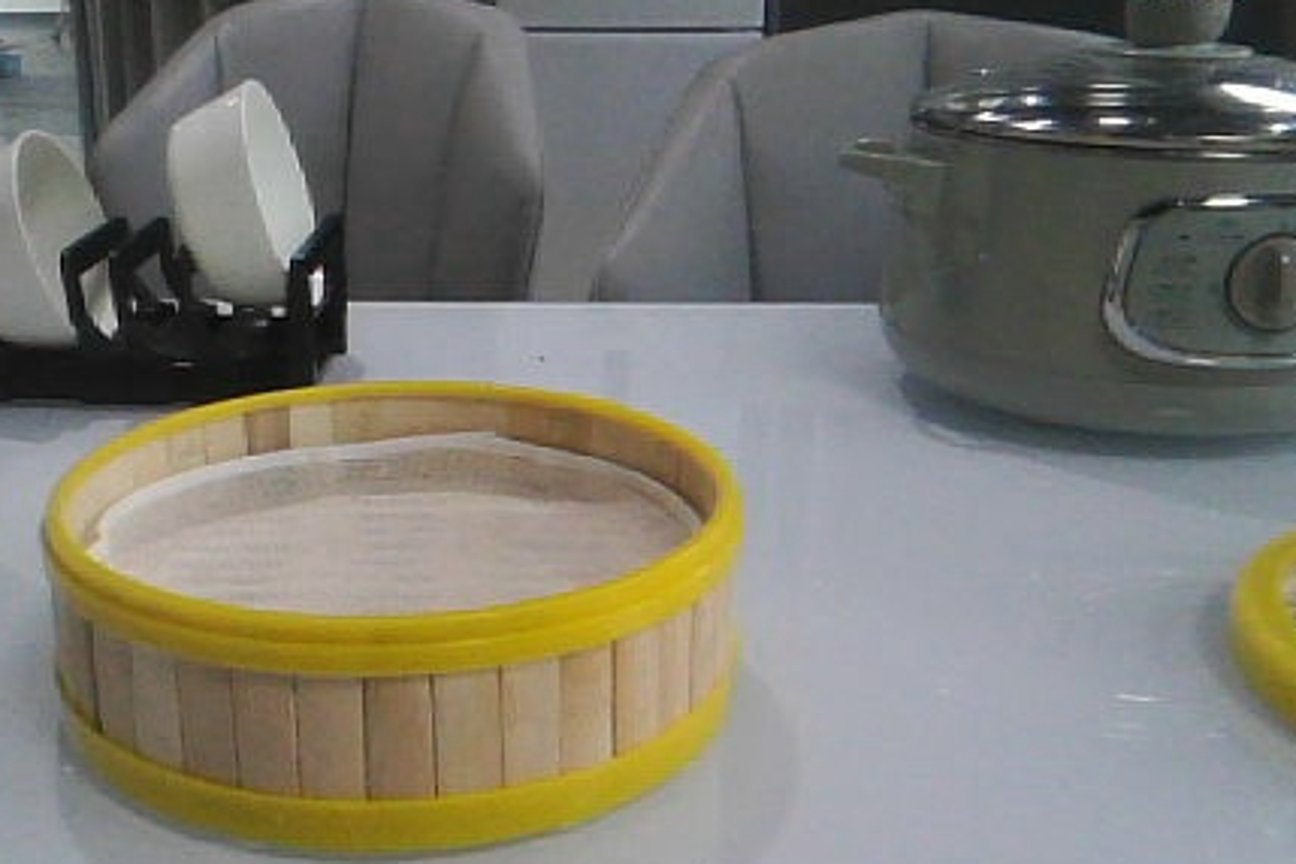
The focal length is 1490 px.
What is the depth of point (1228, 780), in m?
0.437
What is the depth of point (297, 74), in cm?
158.0
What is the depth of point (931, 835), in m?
0.414
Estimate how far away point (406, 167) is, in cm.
153.9
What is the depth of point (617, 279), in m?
1.018
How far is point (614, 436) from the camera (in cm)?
54.5
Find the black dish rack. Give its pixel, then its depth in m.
(131, 345), 0.754 m
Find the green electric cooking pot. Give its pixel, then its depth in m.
(1255, 285), 0.624 m
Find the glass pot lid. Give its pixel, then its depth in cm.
(1179, 74), 69.8 cm
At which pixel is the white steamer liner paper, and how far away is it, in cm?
(385, 524), 54.6 cm
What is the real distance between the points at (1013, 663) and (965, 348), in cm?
24.1
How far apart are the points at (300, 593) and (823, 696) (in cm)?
17.4
